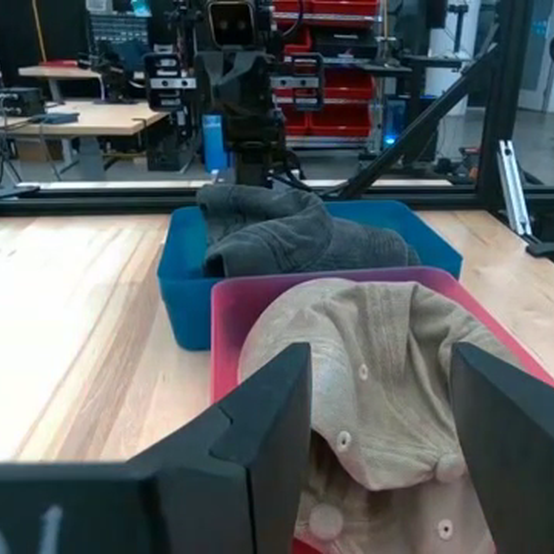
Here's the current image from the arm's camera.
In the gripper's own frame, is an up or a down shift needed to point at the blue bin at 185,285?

You'd move down.

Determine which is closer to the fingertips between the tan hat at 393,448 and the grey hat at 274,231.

I'd say the tan hat.

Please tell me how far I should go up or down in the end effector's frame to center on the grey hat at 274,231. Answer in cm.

Go 4.7 centimetres down.

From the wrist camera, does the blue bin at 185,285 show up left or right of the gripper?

left

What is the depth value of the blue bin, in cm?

Maybe 38.4 centimetres.

